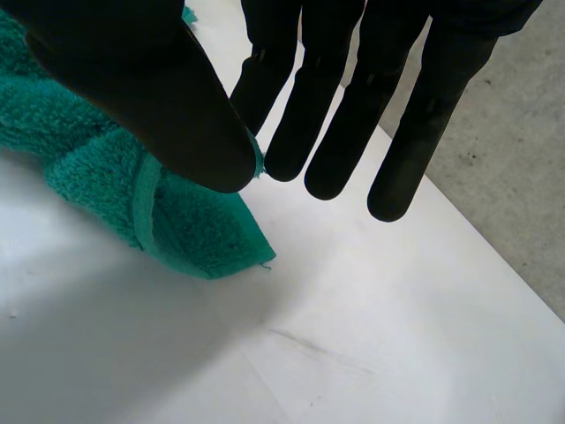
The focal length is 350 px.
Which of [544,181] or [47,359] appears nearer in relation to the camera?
[47,359]

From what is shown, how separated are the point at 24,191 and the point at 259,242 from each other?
127 mm

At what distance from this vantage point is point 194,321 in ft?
0.566

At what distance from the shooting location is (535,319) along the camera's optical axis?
47.6 cm

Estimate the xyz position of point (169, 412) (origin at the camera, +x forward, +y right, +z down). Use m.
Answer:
(0.141, -0.045, 0.083)

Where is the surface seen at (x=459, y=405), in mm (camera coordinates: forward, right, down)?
(250, 131, 142)

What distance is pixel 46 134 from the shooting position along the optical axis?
16.4 centimetres

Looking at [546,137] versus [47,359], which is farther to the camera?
[546,137]

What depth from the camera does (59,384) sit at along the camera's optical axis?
0.127 meters

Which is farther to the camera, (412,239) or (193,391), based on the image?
(412,239)

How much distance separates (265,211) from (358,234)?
107 millimetres

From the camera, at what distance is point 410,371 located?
242mm

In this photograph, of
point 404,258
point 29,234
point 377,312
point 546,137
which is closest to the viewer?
point 29,234

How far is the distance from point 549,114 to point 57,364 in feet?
2.148

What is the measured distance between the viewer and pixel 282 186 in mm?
301

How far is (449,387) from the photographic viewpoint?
0.845ft

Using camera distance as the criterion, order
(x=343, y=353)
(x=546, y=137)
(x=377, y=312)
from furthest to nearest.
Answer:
(x=546, y=137)
(x=377, y=312)
(x=343, y=353)

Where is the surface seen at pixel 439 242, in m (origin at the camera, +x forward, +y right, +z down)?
(0.439, 0.202, 0.042)

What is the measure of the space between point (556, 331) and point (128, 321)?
595 mm

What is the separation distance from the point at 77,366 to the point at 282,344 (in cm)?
10.1

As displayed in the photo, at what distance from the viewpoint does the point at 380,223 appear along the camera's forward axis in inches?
14.50

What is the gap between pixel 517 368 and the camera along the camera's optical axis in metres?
0.341

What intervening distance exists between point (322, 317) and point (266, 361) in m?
0.058
